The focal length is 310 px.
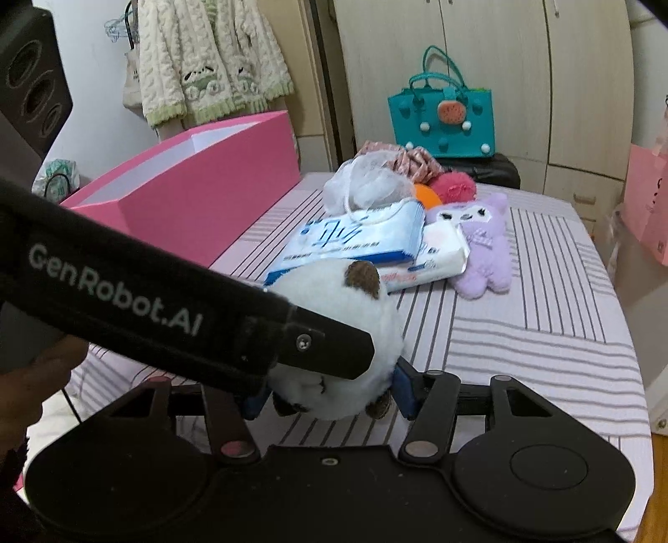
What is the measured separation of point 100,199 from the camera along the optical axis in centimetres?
32.0

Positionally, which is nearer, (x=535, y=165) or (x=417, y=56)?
(x=417, y=56)

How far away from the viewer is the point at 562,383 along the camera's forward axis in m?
0.142

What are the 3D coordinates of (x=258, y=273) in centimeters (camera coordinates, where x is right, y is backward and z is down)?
(-6.3, -27.2, -1.3)

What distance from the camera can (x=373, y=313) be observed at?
0.124m

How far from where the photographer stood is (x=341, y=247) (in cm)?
22.6

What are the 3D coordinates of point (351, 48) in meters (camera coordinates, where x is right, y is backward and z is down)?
(0.075, -0.794, -0.785)

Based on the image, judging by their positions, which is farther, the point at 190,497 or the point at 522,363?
the point at 522,363

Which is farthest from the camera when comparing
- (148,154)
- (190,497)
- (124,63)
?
(124,63)

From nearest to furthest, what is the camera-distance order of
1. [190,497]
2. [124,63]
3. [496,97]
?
1. [190,497]
2. [496,97]
3. [124,63]

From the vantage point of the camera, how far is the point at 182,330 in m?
0.047

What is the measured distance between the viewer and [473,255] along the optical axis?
0.680 ft

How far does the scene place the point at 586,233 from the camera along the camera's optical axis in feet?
0.835

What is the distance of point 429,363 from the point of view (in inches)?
6.89

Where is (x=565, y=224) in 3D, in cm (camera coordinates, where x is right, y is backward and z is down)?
(26.6, -27.0, -7.2)

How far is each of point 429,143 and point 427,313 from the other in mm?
750

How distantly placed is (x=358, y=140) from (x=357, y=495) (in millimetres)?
1125

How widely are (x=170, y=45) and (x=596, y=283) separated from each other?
1099 mm

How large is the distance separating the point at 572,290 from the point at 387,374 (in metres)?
0.192

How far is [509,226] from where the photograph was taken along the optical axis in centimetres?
27.8

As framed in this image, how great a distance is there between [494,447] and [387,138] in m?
1.089

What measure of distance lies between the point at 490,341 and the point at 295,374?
0.438 feet

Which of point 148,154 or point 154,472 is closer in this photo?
point 154,472
